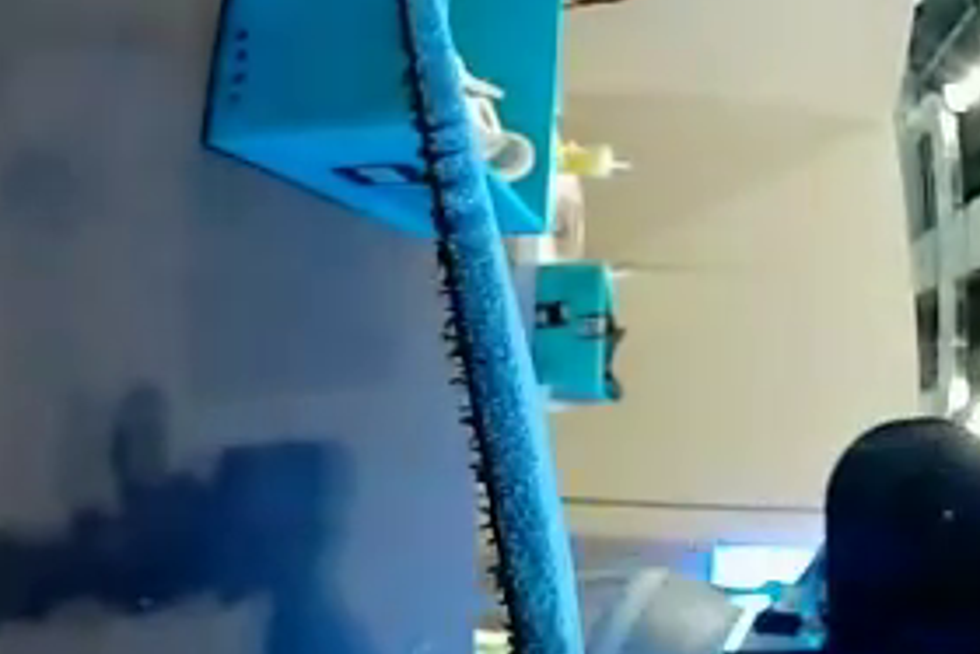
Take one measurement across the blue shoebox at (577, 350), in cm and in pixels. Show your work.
Physical size ≈ 32.9 cm
Edges: (577, 264), (577, 400)
Apparent size = 400 - 264 = 136 px
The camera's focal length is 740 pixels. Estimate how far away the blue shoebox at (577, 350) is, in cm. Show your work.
Distance = focal length × physical size / apparent size = 740 × 32.9 / 136 = 179.0 cm
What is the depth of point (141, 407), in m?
0.327
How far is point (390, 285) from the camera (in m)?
0.671
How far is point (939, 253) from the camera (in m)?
6.423
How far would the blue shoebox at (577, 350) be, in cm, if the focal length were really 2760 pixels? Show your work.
Distance = focal length × physical size / apparent size = 2760 × 32.9 / 136 = 667.7 cm
